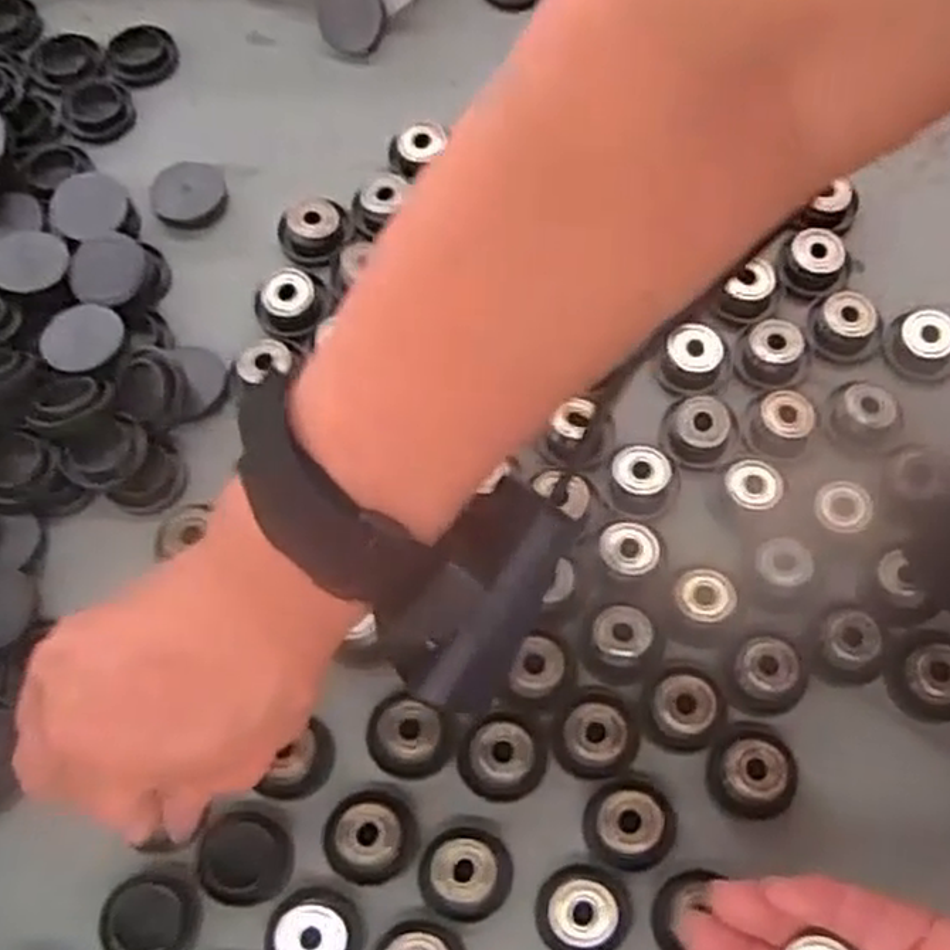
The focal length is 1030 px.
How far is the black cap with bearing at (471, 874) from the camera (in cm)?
35.0
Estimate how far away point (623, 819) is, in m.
0.347
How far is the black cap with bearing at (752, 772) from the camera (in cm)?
36.5
